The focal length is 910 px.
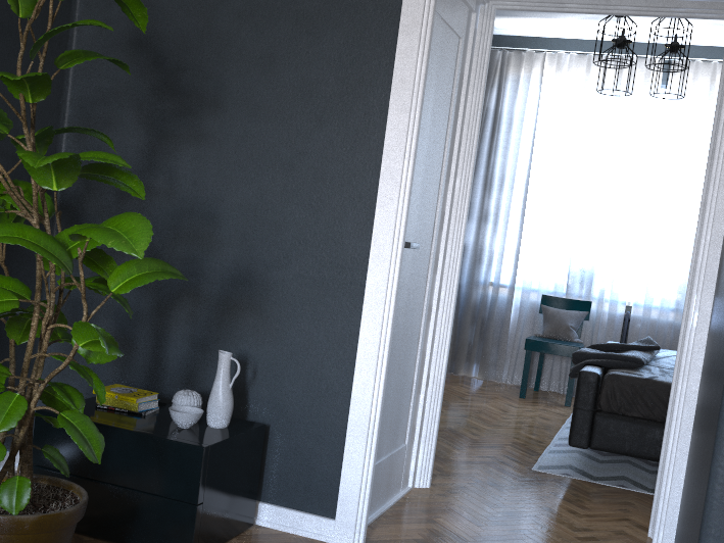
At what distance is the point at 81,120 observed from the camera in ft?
11.9

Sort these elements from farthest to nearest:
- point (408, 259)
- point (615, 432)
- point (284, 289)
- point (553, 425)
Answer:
point (553, 425) > point (615, 432) > point (408, 259) > point (284, 289)

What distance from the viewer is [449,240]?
13.3 feet

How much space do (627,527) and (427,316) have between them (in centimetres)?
126

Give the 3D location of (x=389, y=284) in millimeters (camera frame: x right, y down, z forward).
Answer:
(97, 45, 3176)

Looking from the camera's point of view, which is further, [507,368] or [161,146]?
[507,368]

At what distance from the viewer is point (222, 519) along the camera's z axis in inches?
120

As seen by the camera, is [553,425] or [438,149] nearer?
[438,149]

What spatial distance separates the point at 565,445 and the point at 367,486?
2.53m

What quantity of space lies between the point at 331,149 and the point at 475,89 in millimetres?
1039

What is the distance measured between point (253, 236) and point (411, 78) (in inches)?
32.1

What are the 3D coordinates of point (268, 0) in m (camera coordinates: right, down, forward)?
(-0.34, -0.99, 3.35)

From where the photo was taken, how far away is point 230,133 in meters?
3.40

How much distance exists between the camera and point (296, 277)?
131 inches

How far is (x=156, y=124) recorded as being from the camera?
3.50 m

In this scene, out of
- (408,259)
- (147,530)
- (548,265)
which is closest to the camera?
(147,530)

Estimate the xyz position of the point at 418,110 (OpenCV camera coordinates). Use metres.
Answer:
(0.19, -0.56, 3.15)

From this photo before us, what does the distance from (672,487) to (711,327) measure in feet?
1.82

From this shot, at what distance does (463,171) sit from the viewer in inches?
159

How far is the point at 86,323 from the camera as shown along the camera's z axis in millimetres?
2184

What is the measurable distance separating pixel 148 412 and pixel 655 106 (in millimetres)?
5414

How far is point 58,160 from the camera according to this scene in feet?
7.53

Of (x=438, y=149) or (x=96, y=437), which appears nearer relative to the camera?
(x=96, y=437)
